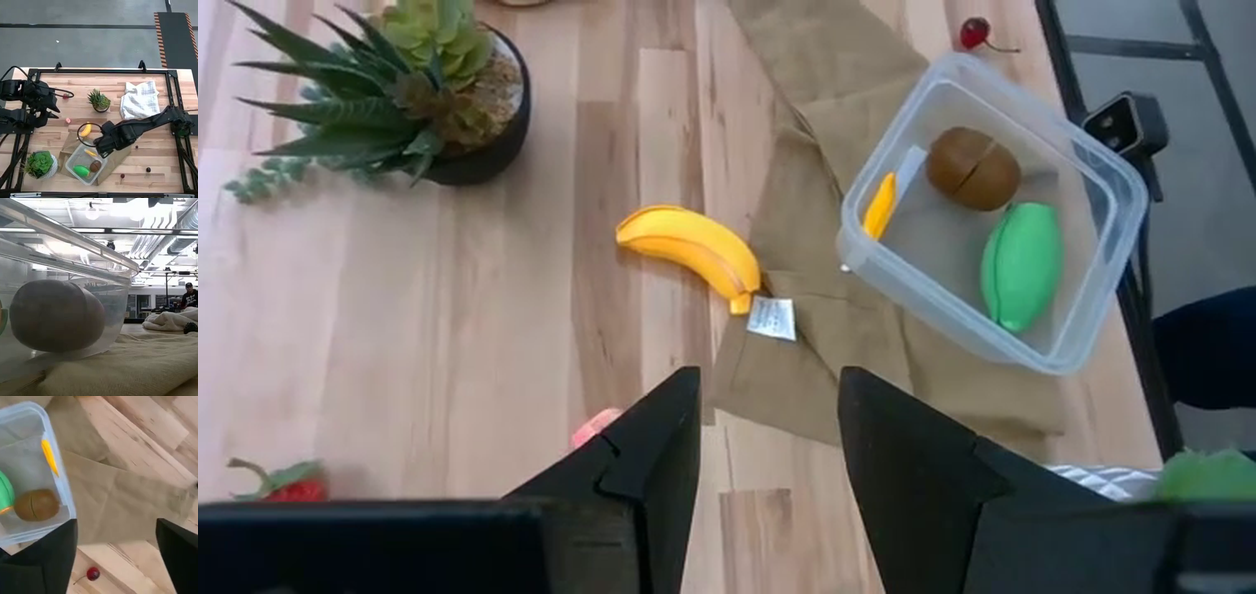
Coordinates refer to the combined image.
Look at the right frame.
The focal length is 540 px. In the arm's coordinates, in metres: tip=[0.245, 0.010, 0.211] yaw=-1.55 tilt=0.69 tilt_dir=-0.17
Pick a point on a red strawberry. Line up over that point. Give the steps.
Red strawberry: pixel (281, 484)
Spot straight below the gripper: (691, 453)
Gap right in the image: about -0.207 m
Gap up in the image: about -0.018 m
Image right, in the arm's axes = (cos(yaw), sin(yaw)) = (cos(-1.55), sin(-1.55)) = (0.021, -1.000)
Image up, in the arm's axes = (-sin(yaw), cos(yaw)) = (1.000, 0.021)
Move = gap right * image right + gap up * image up = -0.207 * (0.021, -1.000) + (-0.018) * (1.000, 0.021) = (-0.022, 0.207) m
Goal = tip + move = (0.245, 0.010) + (-0.022, 0.207) = (0.223, 0.217) m
Distance to move = sqrt((-0.022)^2 + 0.207^2) = 0.208 m
Lined up before the move (within 0.02 m)? 0.208 >= 0.02, so no
